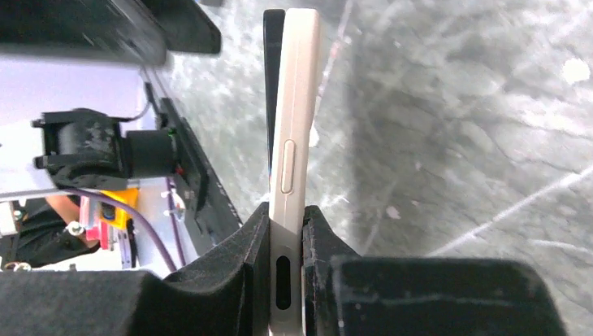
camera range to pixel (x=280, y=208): 120 millimetres
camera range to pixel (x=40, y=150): 374 millimetres
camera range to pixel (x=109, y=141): 404 millimetres
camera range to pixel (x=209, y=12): 363 millimetres
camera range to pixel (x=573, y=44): 108 millimetres
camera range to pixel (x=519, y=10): 120 millimetres
